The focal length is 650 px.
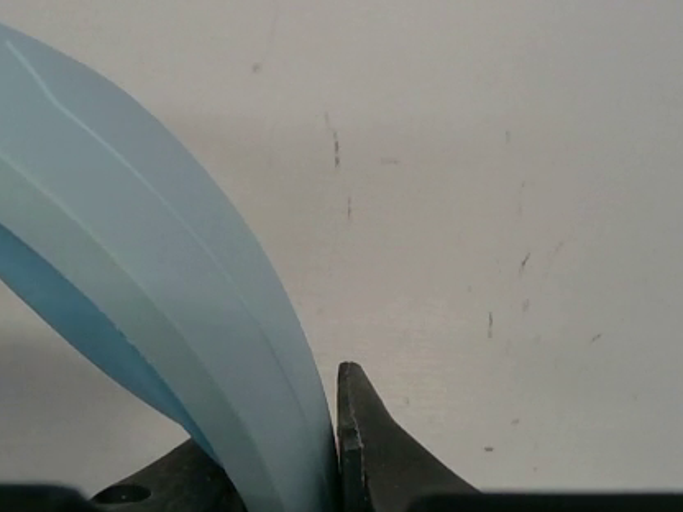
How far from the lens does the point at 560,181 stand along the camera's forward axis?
1.291 ft

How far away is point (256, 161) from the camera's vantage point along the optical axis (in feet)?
1.225

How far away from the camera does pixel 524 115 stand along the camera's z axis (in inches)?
15.84

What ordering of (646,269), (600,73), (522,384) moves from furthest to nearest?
(600,73)
(646,269)
(522,384)

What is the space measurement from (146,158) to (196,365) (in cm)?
2.8

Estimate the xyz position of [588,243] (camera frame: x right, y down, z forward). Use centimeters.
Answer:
(14.8, -0.7, 38.5)

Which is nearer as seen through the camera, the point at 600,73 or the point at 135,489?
the point at 135,489

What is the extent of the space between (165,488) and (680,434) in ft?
1.189

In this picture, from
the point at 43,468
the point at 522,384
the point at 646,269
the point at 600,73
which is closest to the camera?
the point at 43,468

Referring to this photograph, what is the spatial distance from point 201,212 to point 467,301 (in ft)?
0.971

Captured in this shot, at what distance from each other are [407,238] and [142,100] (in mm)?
171

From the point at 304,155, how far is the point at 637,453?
25.5 cm

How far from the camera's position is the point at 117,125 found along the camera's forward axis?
81mm

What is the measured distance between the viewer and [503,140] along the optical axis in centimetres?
39.6

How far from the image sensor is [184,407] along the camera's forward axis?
0.073 meters

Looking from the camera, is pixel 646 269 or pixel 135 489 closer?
pixel 135 489

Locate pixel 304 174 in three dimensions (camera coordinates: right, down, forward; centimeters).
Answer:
(-2.1, -4.6, 37.5)

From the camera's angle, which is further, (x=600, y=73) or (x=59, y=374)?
(x=600, y=73)

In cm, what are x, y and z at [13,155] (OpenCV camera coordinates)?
(-3.4, -1.0, 6.6)

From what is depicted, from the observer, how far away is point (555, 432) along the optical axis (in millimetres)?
351

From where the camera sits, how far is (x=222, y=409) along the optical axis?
0.074 m

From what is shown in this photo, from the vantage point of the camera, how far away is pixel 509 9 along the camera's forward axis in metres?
0.422

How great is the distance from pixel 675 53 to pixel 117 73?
35.2cm
